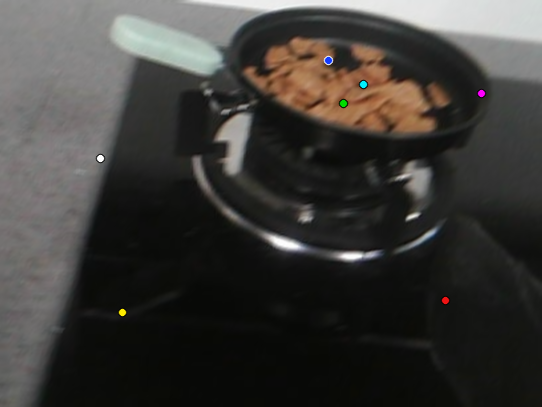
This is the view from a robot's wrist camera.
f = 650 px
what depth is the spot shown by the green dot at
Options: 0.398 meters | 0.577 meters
0.398 meters
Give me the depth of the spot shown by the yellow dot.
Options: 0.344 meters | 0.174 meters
0.344 meters
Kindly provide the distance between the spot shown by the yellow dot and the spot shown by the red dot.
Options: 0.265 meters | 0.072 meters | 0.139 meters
0.265 meters
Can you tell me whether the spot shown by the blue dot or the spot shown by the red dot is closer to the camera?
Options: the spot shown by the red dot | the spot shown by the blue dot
the spot shown by the red dot
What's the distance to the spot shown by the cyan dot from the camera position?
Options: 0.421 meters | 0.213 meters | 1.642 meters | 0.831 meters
0.421 meters
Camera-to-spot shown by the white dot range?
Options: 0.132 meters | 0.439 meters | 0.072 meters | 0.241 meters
0.439 meters
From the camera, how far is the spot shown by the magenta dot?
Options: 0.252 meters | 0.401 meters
0.401 meters
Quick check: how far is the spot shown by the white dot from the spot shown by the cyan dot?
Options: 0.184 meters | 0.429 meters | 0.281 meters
0.184 meters
